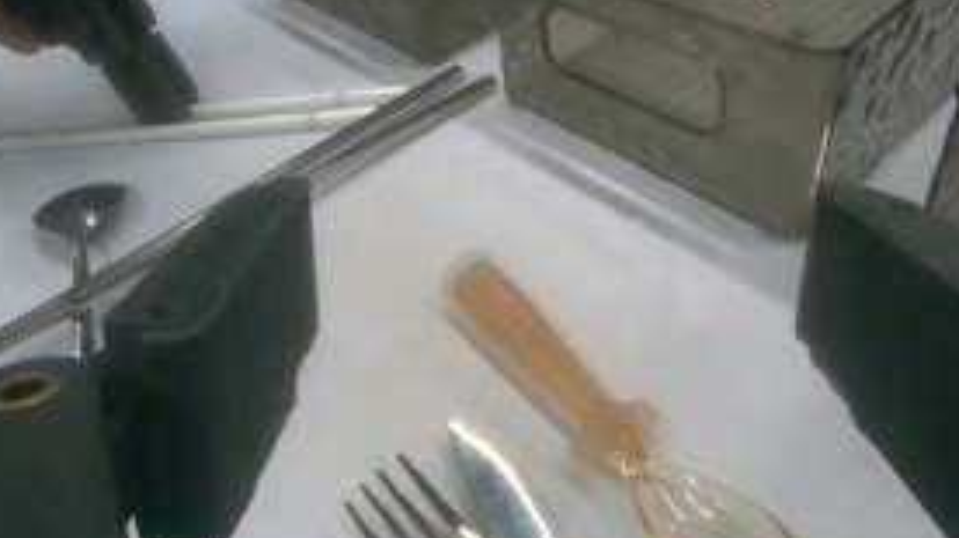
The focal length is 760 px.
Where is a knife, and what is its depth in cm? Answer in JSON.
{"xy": [509, 515], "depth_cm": 19.3}
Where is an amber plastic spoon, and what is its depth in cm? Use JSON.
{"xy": [571, 390], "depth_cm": 21.6}
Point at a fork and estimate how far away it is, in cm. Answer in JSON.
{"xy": [425, 529], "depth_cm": 19.5}
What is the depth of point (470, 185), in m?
0.306
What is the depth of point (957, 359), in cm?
7.4
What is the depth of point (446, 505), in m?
0.198
